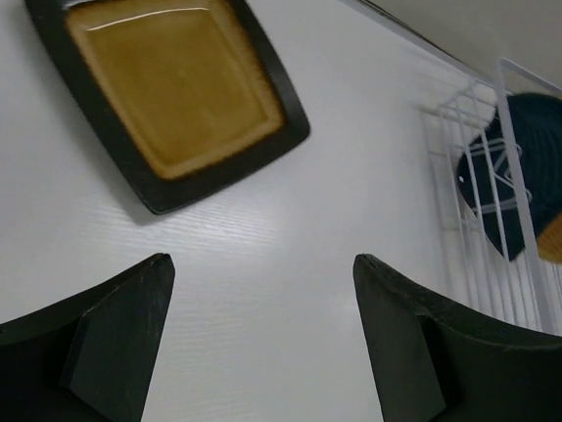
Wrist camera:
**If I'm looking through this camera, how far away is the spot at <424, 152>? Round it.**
The range from the camera to the spot at <424, 152> is 54 centimetres.

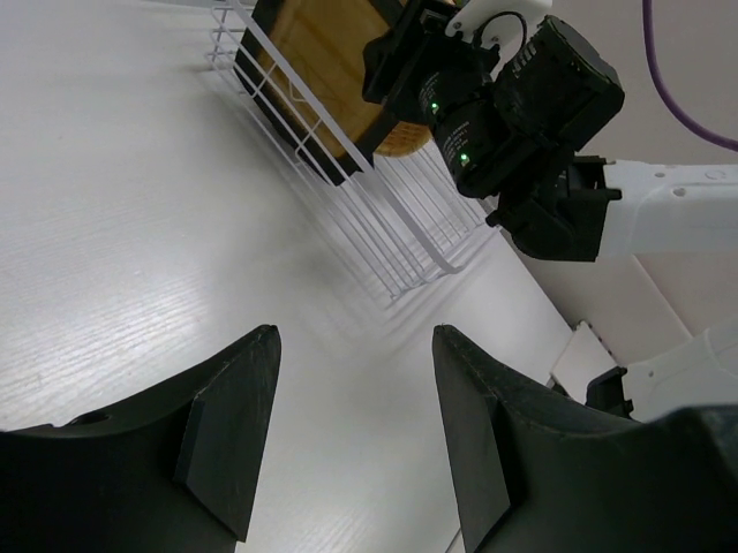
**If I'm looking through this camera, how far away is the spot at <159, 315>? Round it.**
The range from the camera to the spot at <159, 315> is 37 centimetres.

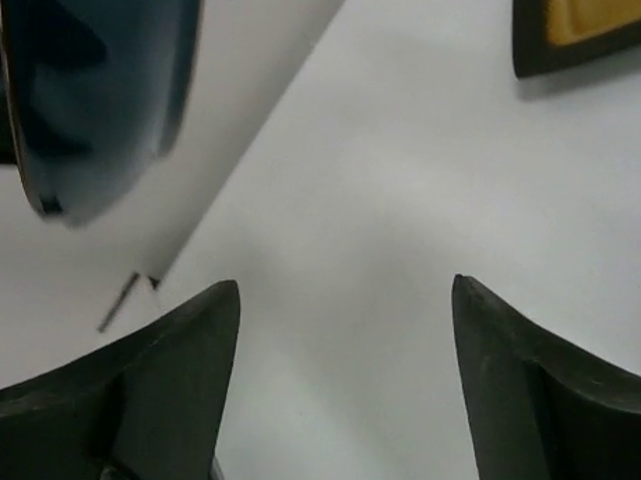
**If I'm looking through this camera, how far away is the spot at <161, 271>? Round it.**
The range from the camera to the spot at <161, 271> is 72 centimetres.

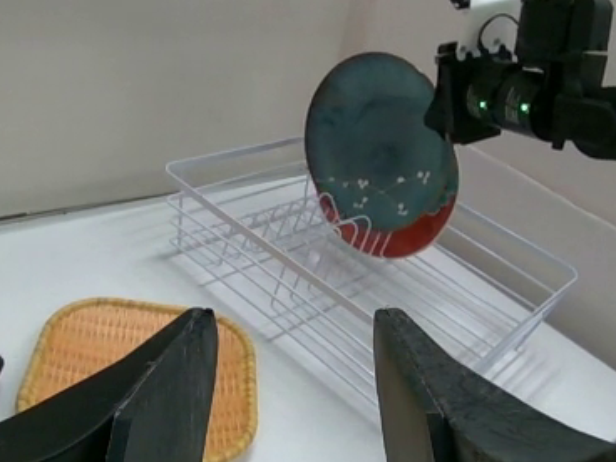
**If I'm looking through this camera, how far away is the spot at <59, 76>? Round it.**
The range from the camera to the spot at <59, 76> is 74 centimetres.

